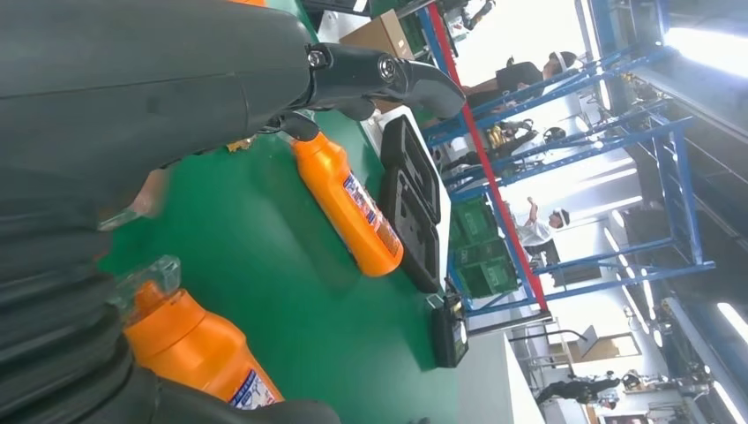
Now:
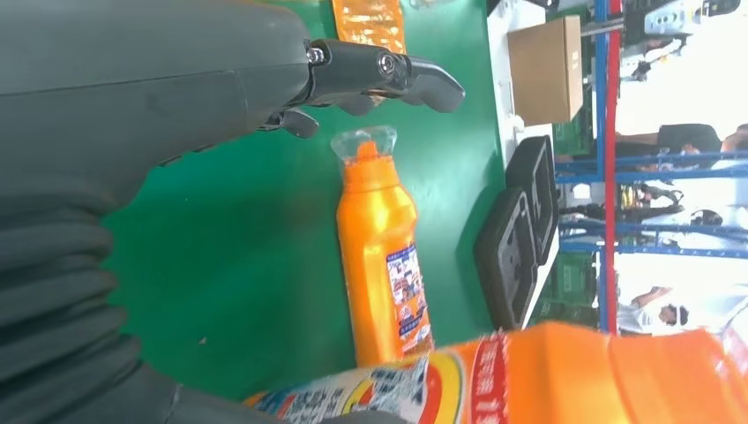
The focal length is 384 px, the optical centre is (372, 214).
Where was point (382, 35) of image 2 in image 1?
hidden
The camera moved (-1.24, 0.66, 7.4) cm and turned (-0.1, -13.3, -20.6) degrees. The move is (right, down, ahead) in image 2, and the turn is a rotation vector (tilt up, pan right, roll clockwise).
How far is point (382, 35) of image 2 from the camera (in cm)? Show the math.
In image 1: hidden, so can't triangulate
Estimated depth ≈ 46.9 cm
